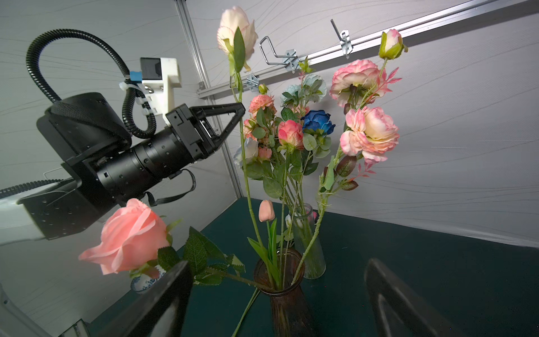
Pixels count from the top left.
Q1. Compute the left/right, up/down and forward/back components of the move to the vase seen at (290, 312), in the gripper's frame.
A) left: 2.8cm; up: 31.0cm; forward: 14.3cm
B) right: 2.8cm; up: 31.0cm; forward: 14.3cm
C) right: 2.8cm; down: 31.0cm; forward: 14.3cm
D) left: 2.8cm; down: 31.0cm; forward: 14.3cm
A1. C

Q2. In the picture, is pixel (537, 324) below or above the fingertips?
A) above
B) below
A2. B

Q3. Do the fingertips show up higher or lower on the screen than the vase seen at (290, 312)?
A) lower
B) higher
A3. B

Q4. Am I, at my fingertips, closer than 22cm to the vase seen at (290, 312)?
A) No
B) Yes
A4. A

